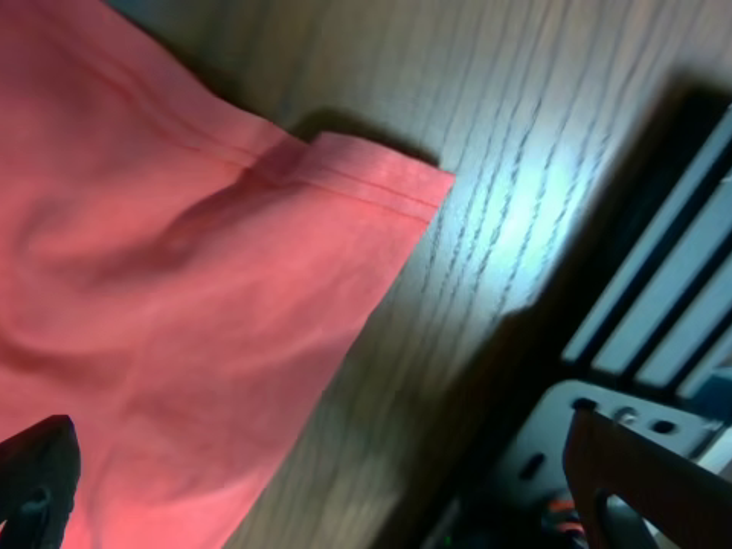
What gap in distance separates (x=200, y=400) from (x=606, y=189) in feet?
0.601

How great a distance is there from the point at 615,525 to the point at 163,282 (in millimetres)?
161

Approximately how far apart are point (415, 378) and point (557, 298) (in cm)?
6.7

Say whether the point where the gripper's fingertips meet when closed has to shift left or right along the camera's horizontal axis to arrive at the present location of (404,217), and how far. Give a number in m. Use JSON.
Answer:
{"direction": "right", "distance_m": 0.023}

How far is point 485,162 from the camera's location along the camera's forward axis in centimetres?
17.7

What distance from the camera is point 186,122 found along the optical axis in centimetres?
16.0

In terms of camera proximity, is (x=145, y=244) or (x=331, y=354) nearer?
(x=145, y=244)

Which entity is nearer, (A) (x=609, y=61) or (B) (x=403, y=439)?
(A) (x=609, y=61)

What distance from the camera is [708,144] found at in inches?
6.28

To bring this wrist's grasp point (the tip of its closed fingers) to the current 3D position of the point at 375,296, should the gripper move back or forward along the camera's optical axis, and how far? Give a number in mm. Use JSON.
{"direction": "forward", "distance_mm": 98}

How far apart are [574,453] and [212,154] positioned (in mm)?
137

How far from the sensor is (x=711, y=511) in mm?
68

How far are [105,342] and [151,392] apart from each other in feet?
0.101

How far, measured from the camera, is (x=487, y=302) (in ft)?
0.668

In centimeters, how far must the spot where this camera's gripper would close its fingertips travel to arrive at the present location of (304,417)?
13.2

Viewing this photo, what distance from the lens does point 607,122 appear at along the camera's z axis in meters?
0.173

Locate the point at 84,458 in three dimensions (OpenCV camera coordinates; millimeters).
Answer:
(-135, 88, 224)

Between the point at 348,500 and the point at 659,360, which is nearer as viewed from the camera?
the point at 659,360

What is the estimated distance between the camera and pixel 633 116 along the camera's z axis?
173mm

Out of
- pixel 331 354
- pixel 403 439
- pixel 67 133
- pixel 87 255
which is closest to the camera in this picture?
pixel 67 133

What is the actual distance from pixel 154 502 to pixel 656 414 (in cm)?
22.8

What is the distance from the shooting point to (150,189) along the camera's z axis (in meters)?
0.170

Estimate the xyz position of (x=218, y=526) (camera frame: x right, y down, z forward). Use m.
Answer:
(-0.078, 0.133, 0.253)

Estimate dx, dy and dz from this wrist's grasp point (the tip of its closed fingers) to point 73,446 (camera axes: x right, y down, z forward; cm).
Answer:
(-4.7, -0.1, -0.3)

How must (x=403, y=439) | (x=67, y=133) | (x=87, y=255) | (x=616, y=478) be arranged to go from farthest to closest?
(x=403, y=439) > (x=87, y=255) > (x=67, y=133) > (x=616, y=478)

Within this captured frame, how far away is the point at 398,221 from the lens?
17.4 cm

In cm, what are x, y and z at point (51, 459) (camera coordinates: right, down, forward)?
(-5.6, 3.3, 8.2)
